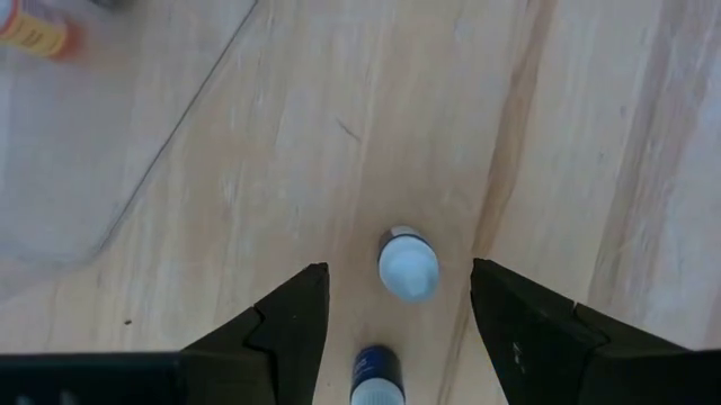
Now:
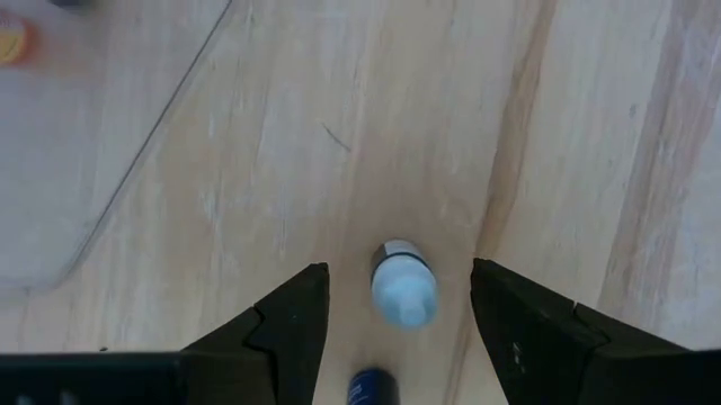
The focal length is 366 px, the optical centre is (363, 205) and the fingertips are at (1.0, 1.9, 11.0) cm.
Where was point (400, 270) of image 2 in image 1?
[405, 249]
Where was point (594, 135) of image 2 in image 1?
[586, 132]
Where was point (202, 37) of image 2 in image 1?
[226, 37]
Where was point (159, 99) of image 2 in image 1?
[185, 94]
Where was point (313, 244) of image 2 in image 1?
[324, 228]
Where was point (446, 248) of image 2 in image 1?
[448, 234]
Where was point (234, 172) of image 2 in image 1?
[253, 160]
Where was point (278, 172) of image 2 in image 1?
[294, 161]
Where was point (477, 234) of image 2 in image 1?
[476, 222]
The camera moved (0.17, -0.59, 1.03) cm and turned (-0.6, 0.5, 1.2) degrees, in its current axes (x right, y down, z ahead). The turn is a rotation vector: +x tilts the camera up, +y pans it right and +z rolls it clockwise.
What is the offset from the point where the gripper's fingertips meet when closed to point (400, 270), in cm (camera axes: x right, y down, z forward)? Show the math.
Same point in image 1: (405, 249)
Lens distortion: small
Without the rotation = (405, 249) rotated by (0.6, -0.5, -1.2) degrees = (403, 244)
Shift in y = 244 - 270 = -26 px
Pixels from centre = 244 - 205 = 39 px
Depth = (focal length * move down - pixels from centre * move ahead) / shift = (366 * (-0.59) - 39 * 1.03) / (-26) = (-215.94 - 40.17) / (-26) = -256.11 / (-26) = 9.9 cm
Right of the camera = (x - centre x) * depth / focal length = (400 - 363) * 9.9 / 366 = 1.0 cm
Down from the camera = (y - centre y) * depth / focal length = (270 - 205) * 9.9 / 366 = 1.8 cm
Offset = (right, down, depth) - fingertips = (1.0, 1.8, 9.9) - (1.0, 1.9, 11.0) = (0.0, -0.1, -1.1) cm
Between the fingers? yes
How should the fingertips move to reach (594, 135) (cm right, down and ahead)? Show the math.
Same point in image 1: (586, 132)
Lens distortion: small
Without the rotation = (586, 132) rotated by (0.6, -0.5, -1.2) degrees = (581, 124)
Shift in x = 581 - 594 = -13 px
Pixels from centre = 581 - 363 = 218 px
Depth = (focal length * move right - pixels from centre * move ahead) / shift = (366 * 0.17 - 218 * 1.03) / (-13) = (62.22 - 224.54) / (-13) = -162.32 / (-13) = 12.5 cm
Right of the camera = (x - centre x) * depth / focal length = (594 - 363) * 12.5 / 366 = 7.9 cm
Down from the camera = (y - centre y) * depth / focal length = (135 - 205) * 12.5 / 366 = -2.4 cm
Offset = (right, down, depth) - fingertips = (7.9, -2.4, 12.5) - (1.0, 1.9, 11.0) = (6.9, -4.3, 1.5) cm
Between the fingers? no
